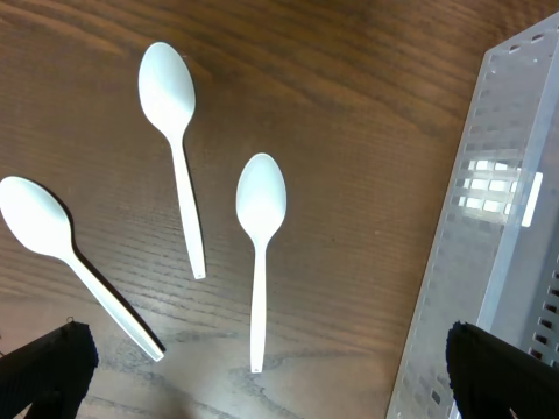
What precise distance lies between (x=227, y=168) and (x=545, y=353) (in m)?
0.29

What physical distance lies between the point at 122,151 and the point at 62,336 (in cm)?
20.4

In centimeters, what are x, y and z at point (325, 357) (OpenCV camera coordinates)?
(3.7, 12.0, 30.6)

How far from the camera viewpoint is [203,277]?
28.2 centimetres

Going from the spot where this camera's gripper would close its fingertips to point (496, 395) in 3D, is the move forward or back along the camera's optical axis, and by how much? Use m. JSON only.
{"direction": "back", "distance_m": 0.017}

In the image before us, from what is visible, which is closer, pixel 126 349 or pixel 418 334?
pixel 126 349

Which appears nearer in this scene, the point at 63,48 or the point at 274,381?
the point at 63,48

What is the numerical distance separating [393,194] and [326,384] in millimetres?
163

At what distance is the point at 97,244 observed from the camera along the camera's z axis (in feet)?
0.88

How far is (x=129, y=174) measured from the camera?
0.870ft

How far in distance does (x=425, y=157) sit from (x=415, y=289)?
10.6cm

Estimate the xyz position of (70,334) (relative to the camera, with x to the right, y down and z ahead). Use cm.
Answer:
(-4.8, 2.9, 8.4)

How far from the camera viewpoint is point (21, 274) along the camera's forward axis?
261mm

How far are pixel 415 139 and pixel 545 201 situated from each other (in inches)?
5.01

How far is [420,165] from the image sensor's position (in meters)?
0.30

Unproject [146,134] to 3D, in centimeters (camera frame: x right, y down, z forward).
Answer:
(-9.4, -5.3, 26.4)

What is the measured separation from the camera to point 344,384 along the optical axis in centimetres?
31.1

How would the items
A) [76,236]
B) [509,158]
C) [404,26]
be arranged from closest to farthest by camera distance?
[509,158], [76,236], [404,26]

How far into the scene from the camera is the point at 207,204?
0.28 metres

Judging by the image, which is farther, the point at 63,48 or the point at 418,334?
the point at 418,334

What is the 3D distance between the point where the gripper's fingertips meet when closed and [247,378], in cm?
22.7

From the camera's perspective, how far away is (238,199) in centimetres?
27.9

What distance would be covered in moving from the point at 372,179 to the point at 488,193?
0.08 meters

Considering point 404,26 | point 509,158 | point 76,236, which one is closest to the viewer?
point 509,158

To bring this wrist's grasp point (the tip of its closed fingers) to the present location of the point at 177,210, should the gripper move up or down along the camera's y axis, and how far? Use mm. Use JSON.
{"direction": "up", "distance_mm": 34}

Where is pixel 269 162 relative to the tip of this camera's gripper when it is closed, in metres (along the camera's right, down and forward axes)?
(-0.003, -0.069, 0.184)

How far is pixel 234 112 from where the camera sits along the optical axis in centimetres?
27.2
